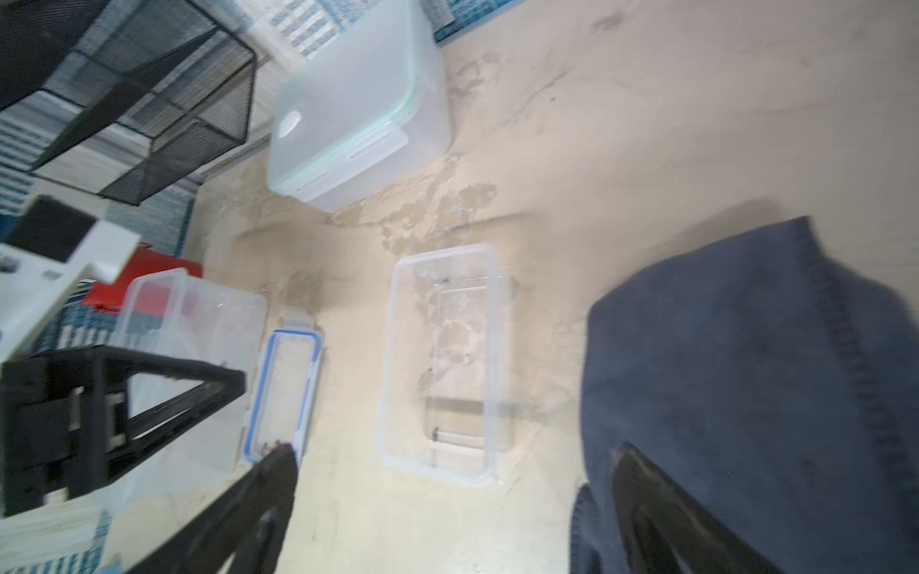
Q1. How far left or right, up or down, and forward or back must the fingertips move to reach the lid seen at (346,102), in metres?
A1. left 0.101, then up 0.095, then forward 0.268

